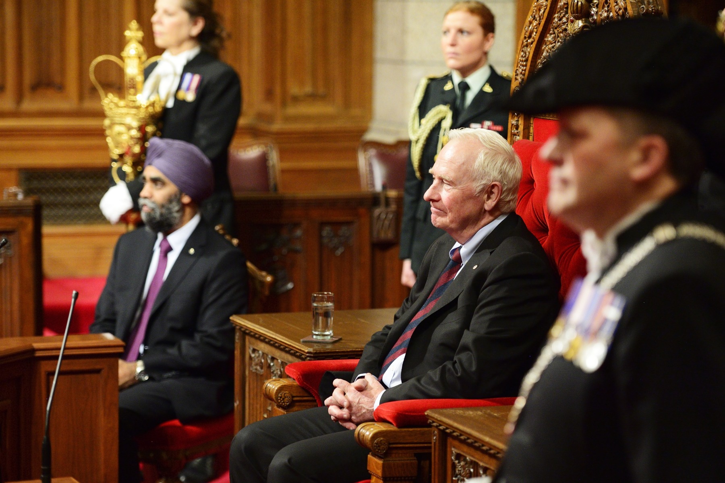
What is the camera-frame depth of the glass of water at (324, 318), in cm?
573.0
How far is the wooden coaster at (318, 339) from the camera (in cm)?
569.5
